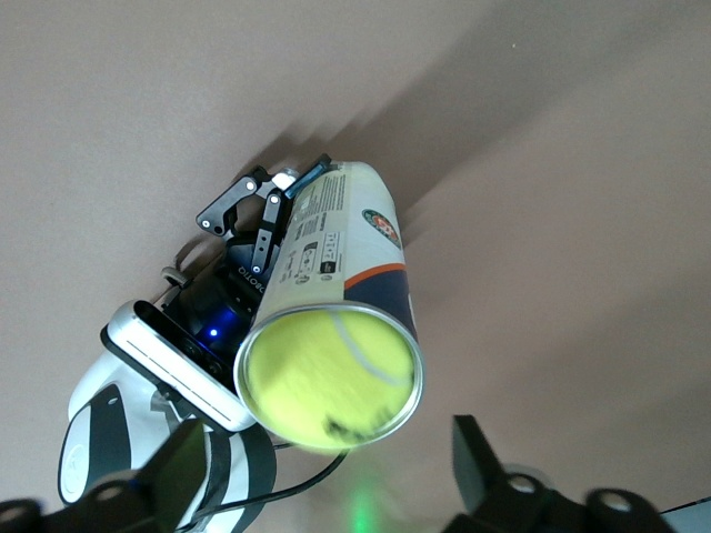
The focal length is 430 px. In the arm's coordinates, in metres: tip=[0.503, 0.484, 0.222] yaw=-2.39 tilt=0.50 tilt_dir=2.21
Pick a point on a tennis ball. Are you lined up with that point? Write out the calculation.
Tennis ball: pixel (329, 372)
Spot straight below the gripper: (332, 403)
Offset right in the picture ≈ 0.000 m
Offset up in the picture ≈ 0.014 m
Picture right, in the arm's axes = (cos(yaw), sin(yaw)) = (cos(-2.39), sin(-2.39)) = (-0.731, -0.683)
Picture up, in the arm's axes = (-sin(yaw), cos(yaw)) = (0.683, -0.731)
Move = offset right · picture right + offset up · picture up = 0.000 · (-0.731, -0.683) + 0.014 · (0.683, -0.731) = (0.010, -0.010) m
Goal = tip + move = (0.503, 0.484) + (0.010, -0.010) = (0.513, 0.474) m
Distance to move = √(0.010² + (-0.010)²) = 0.014 m
Lined up (within 0.02 m)? 0.014 < 0.02, so yes
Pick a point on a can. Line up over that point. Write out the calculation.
Can: pixel (339, 267)
Spot straight below the gripper: (332, 403)
Offset right in the picture ≈ 0.001 m
Offset up in the picture ≈ 0.045 m
Picture right, in the arm's axes = (cos(yaw), sin(yaw)) = (cos(-2.39), sin(-2.39)) = (-0.731, -0.683)
Picture up, in the arm's axes = (-sin(yaw), cos(yaw)) = (0.683, -0.731)
Move = offset right · picture right + offset up · picture up = 0.001 · (-0.731, -0.683) + 0.045 · (0.683, -0.731) = (0.030, -0.034) m
Goal = tip + move = (0.503, 0.484) + (0.030, -0.034) = (0.533, 0.450) m
Distance to move = √(0.030² + (-0.034)²) = 0.045 m
Lined up to begin with (within 0.02 m)? 0.045 ≥ 0.02, so no
